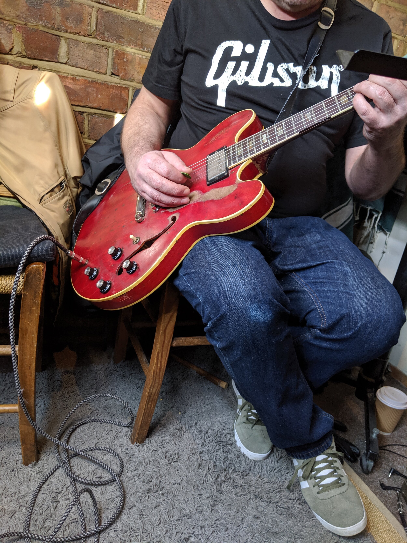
Give the depth of the red electric guitar at pixel [211, 208] relative to the camera. Tell me briefly.
Answer:
Roughly 90.0 centimetres.
At what distance from the camera does the green suede sneaker at pixel [330, 493] appear? Answer in a sentence.
Answer:
I'd estimate 95.3 centimetres.
Tell me: pixel [112, 56] or the chair leg at pixel [30, 355], which is nearer the camera? Answer in a sentence.
Answer:
The chair leg at pixel [30, 355] is the nearer one.
